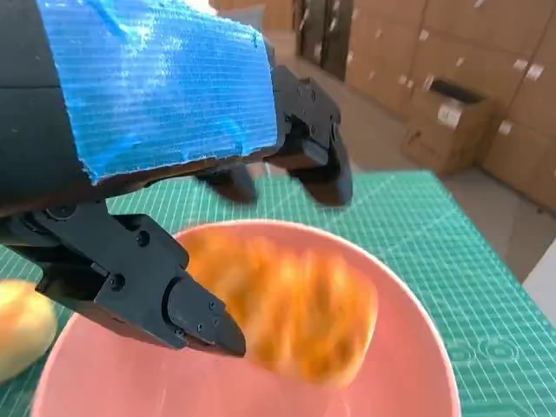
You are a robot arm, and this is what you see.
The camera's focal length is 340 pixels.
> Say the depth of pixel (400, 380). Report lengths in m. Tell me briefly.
The estimated depth of pixel (400, 380) from the camera is 0.201 m.
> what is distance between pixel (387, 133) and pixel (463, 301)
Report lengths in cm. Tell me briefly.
The actual distance between pixel (387, 133) and pixel (463, 301) is close to 198.3 cm.
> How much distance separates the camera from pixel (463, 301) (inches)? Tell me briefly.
Pixel (463, 301) has a depth from the camera of 12.3 in.
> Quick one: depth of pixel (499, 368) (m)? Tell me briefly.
Along the camera's viewing axis, pixel (499, 368) is 0.263 m out.
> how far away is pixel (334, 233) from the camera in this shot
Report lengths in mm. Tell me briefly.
The distance from the camera to pixel (334, 233) is 381 mm.
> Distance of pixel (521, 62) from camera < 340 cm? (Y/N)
Y
